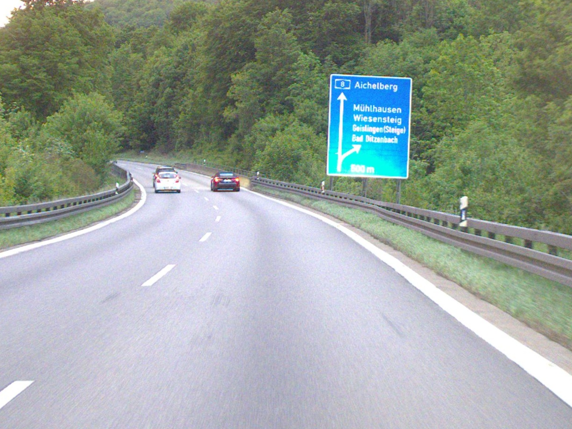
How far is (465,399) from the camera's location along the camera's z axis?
38.7 feet

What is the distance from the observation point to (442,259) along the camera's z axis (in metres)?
29.8

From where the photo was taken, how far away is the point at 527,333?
1679cm

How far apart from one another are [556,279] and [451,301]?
5.61 ft

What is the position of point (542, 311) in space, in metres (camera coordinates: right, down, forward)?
(2.83, 1.06, 17.81)

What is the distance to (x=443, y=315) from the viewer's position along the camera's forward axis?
18.7 metres

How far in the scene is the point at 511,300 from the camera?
2021 centimetres

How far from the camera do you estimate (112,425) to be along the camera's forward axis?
10.4m

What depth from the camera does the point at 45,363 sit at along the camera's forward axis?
46.5 ft

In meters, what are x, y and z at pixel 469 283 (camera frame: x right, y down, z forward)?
(2.80, 1.05, 24.56)

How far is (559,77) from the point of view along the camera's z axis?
48.3m

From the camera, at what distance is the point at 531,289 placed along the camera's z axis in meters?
19.9

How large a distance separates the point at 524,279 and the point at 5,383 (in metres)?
11.0

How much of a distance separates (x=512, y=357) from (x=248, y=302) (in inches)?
289

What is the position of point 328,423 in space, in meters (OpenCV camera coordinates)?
(0.28, 1.35, 10.51)
